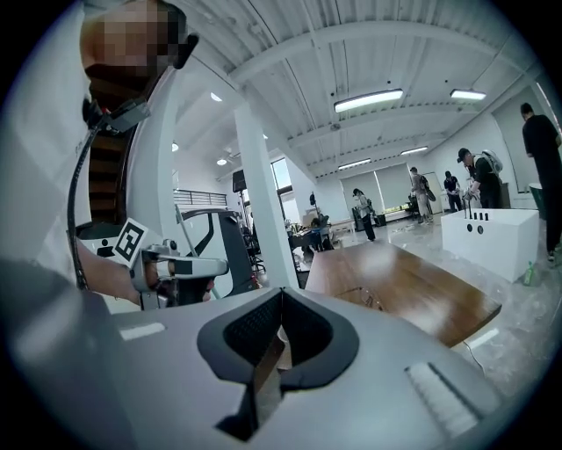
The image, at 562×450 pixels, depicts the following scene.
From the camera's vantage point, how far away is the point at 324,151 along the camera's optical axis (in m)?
3.68

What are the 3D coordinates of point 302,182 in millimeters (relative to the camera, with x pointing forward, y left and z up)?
(5947, -924, 1873)

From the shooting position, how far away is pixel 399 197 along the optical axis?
4.26 meters

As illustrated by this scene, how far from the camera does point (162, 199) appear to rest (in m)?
0.58

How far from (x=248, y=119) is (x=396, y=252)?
6.109ft

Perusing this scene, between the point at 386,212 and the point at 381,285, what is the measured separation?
18.777 ft

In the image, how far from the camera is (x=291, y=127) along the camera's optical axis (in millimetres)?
2410

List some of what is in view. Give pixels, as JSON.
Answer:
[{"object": "glasses", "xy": [364, 297]}]

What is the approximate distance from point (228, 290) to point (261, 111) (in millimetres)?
2252

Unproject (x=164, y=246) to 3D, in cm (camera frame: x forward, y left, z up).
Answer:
(17.9, 20.0, -4.0)

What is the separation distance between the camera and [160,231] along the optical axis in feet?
1.84

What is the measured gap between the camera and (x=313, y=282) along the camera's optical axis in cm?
62.1

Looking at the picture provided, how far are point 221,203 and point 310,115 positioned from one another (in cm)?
736.2

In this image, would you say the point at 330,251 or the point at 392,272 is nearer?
the point at 392,272

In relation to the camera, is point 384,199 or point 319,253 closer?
point 319,253

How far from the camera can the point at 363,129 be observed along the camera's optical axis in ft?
8.74

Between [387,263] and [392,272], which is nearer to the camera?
[392,272]

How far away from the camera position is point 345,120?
7.211 ft
